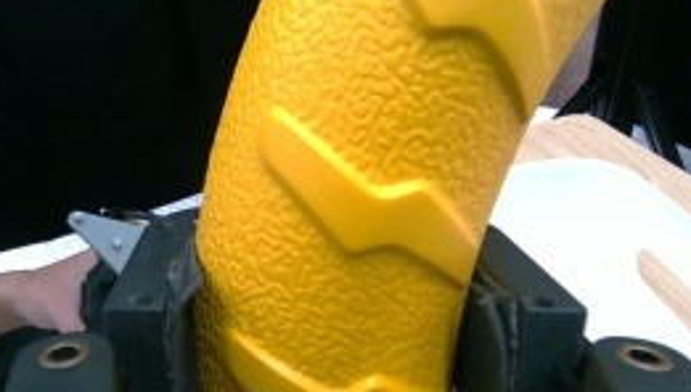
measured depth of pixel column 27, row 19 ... 107.7 cm.
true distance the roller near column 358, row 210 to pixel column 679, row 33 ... 166.2 cm.
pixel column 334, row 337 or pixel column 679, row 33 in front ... Pixel column 334, row 337.
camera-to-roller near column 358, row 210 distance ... 6.8 cm.
